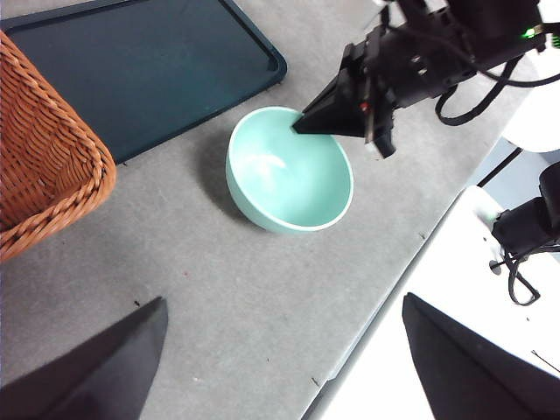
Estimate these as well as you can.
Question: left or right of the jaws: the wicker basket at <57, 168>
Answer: left

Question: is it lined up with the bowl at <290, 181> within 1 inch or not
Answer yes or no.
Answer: no

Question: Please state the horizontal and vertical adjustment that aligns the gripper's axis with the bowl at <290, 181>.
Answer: 0.3 centimetres right, then 4.5 centimetres down

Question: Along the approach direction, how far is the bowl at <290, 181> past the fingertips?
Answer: approx. 29.3 centimetres

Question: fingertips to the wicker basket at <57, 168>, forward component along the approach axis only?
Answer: approx. 17.9 centimetres

